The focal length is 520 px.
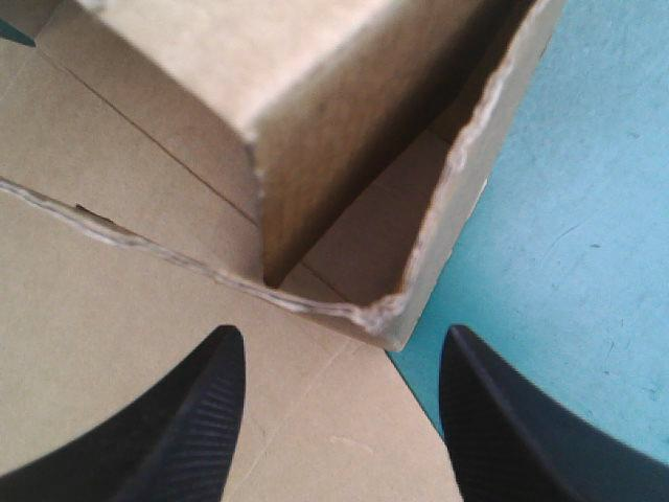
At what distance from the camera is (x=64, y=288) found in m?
0.316

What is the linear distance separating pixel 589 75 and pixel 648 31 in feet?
0.111

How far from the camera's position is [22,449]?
1.021 feet

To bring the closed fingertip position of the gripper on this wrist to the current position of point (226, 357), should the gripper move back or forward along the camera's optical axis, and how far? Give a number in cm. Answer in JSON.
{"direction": "back", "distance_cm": 1.9}

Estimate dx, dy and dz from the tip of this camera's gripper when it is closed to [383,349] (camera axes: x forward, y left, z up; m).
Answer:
(0.148, -0.025, -0.032)

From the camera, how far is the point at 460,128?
0.891 ft

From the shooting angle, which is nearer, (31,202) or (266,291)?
(266,291)

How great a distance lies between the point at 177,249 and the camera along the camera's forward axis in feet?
0.991

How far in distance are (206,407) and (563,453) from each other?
0.189 feet

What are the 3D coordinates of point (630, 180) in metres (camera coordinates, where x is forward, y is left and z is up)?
(0.249, -0.142, 0.022)

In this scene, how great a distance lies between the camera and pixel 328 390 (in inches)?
10.78

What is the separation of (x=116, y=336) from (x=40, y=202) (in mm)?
100

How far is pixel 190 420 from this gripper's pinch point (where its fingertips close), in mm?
46

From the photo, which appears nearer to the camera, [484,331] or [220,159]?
[484,331]

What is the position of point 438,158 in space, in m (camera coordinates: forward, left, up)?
(0.272, -0.055, 0.036)

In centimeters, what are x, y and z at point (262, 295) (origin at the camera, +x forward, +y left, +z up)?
(28.7, 3.9, -3.8)

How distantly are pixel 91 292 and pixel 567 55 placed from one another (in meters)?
0.294

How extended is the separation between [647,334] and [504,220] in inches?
3.23

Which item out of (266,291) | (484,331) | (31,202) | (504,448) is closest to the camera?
(504,448)

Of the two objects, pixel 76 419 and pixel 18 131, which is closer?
pixel 76 419

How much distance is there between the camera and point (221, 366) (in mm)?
100

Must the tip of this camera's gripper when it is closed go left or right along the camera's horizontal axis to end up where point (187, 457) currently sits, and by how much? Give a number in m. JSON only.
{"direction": "left", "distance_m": 0.024}

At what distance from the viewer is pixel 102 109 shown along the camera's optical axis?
1.058 feet

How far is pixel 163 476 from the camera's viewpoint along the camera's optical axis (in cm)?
7.0

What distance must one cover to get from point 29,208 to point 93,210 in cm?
4.6

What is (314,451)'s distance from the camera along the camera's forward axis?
10.72 inches

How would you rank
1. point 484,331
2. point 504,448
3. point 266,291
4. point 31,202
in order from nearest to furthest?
point 504,448, point 484,331, point 266,291, point 31,202
